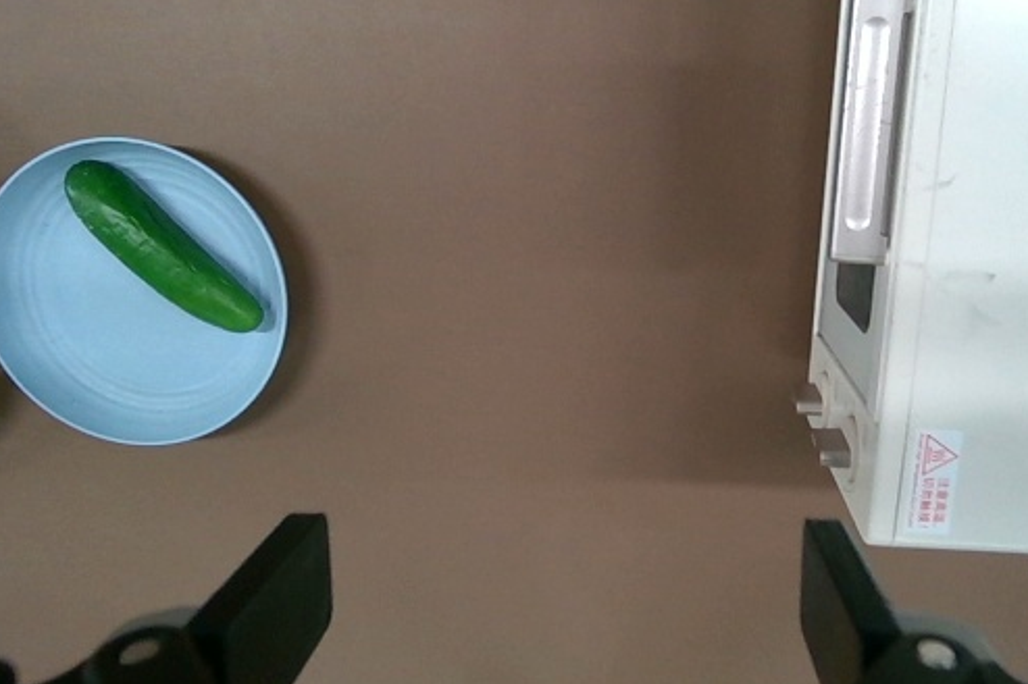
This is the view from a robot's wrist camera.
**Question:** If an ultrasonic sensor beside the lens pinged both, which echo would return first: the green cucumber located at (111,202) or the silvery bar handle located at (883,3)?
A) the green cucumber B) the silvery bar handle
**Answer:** B

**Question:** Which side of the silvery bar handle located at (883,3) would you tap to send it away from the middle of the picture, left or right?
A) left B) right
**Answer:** A

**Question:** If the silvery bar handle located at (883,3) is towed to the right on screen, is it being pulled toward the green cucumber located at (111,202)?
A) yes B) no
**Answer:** B

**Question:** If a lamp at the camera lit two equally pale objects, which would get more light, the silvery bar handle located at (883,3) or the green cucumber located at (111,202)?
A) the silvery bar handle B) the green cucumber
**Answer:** A

